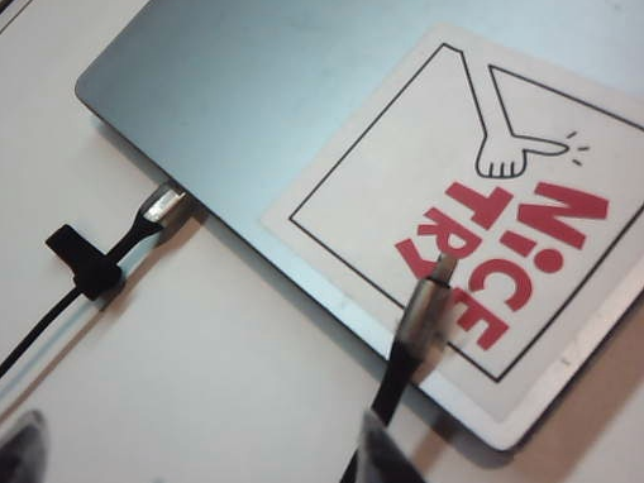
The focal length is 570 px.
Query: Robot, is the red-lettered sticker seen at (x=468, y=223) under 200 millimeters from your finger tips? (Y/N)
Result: Y
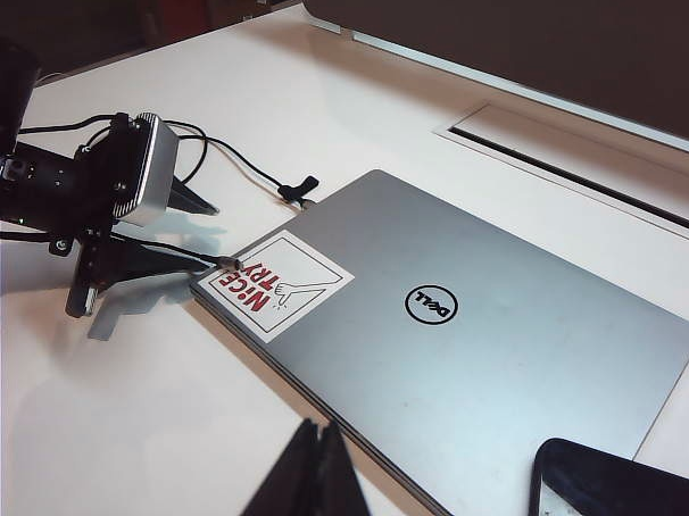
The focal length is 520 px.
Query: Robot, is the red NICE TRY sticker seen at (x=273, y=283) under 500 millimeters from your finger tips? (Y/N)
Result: Y
